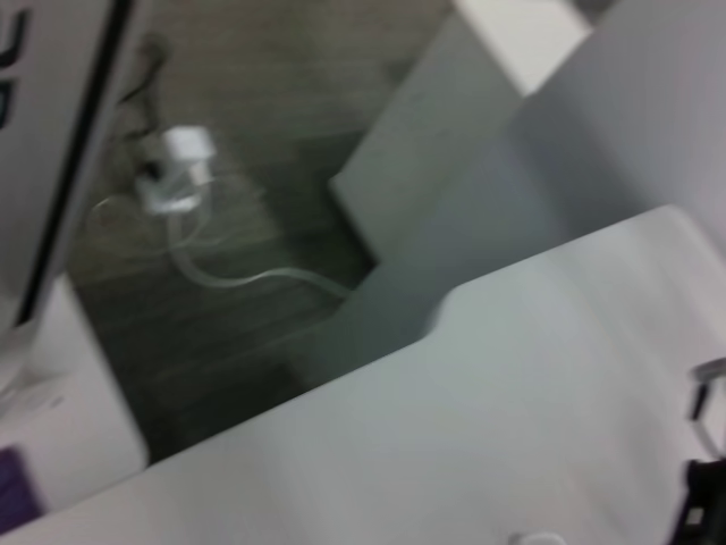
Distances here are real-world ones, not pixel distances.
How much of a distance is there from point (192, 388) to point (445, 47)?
750mm

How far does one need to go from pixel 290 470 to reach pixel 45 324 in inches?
24.26

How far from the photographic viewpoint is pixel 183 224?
1371mm

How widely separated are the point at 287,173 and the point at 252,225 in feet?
0.650

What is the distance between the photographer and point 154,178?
4.431ft

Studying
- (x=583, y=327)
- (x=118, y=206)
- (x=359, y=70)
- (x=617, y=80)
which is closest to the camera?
(x=583, y=327)

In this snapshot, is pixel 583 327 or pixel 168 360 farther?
pixel 168 360

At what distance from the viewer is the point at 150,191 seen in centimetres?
135.5

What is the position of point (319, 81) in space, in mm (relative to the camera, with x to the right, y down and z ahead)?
(-138, -517, 1840)

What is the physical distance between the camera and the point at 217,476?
1.096 feet

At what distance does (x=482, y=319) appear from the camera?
1.615 feet

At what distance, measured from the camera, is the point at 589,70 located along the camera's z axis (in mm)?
818

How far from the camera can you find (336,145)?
68.22 inches

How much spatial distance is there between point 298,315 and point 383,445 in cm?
101.0

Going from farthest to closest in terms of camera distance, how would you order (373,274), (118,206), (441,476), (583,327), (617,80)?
(118,206) → (373,274) → (617,80) → (583,327) → (441,476)

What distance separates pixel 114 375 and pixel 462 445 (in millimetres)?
863

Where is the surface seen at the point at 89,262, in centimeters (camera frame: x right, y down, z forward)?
(-49.8, -2.1, 122.4)

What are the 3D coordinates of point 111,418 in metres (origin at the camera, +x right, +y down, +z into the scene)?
(-0.313, 0.174, 0.838)

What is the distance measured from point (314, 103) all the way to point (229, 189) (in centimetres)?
42.6

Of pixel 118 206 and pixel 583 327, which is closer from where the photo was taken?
pixel 583 327

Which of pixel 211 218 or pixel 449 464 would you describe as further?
pixel 211 218

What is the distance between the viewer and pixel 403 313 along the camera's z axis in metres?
1.098

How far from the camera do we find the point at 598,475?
1.531ft
